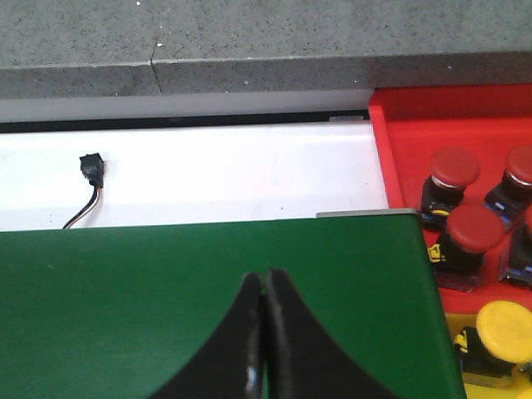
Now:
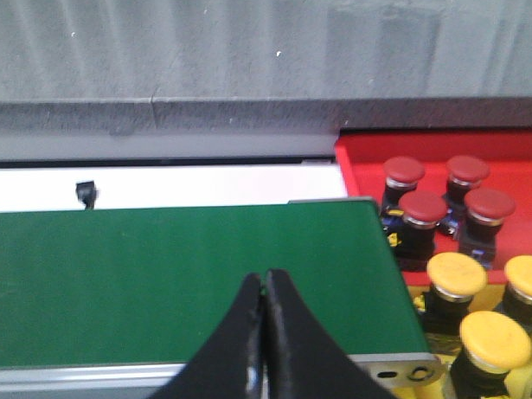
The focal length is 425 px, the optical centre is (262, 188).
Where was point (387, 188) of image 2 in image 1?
[431, 182]
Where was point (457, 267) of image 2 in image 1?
[511, 326]
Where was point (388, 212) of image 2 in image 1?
[431, 211]
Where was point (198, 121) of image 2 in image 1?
[208, 84]
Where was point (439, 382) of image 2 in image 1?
out of view
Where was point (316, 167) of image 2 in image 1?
[345, 128]
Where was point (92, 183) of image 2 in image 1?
[97, 155]
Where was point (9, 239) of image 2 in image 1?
[13, 272]
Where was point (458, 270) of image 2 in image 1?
[512, 330]
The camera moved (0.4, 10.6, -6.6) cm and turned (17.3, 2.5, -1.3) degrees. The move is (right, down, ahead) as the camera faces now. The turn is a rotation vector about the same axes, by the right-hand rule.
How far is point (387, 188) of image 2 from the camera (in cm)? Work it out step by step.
Match in image 1: (431, 182)
Lens distortion: small
Without the rotation = (431, 182) rotated by (-17.3, -2.5, 1.3) degrees = (415, 317)
Shift in y = 317 - 188 = 129 px
Pixels from centre = 317 - 188 = 129 px
Depth = (focal length * move down - pixels from centre * move ahead) / shift = (425 * 10.6 - 129 * (-6.6)) / 129 = (4505 - (-851.4)) / 129 = 5356.4 / 129 = 41.5 cm
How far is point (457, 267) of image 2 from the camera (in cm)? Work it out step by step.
Match in image 1: (511, 326)
Lens distortion: small
Without the rotation = (511, 326) rotated by (-17.3, -2.5, 1.3) degrees = (520, 489)
Shift in y = 489 - 267 = 222 px
Pixels from centre = 489 - 188 = 301 px
Depth = (focal length * move down - pixels from centre * move ahead) / shift = (425 * 10.6 - 301 * (-6.6)) / 222 = (4505 - (-1986.6)) / 222 = 6491.6 / 222 = 29.2 cm
